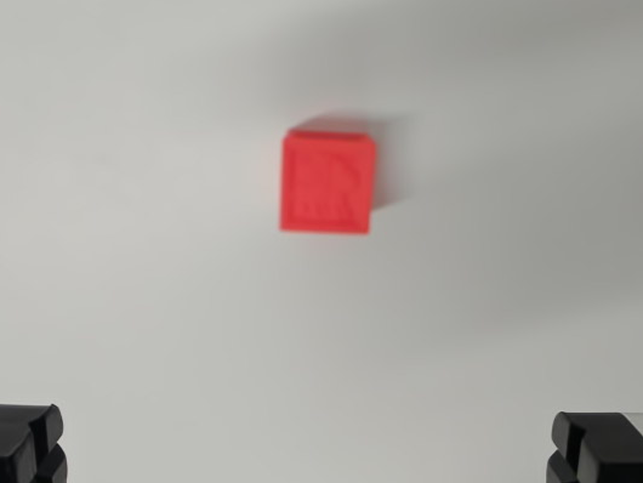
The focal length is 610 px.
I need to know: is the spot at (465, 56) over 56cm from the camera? Nope
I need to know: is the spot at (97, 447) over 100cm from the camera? Nope
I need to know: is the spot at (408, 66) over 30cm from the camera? Yep
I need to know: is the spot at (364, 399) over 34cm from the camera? Yep
